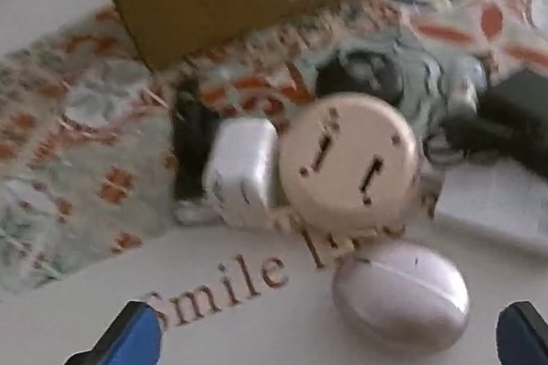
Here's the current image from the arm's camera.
[request] A caption banner slides in from one edge of the photo. From which edge, top or bottom, must it come to cover the round beige hub before the silver oval mouse?
[reply] top
[request] If the image were cropped to keep only x >= width / 2, would the flat white box at (509, 210) be cut out?
[reply] no
[request] If the round beige hub should be pushed away from the white plug, do the fingers go on its right or left side in the camera image?
[reply] left
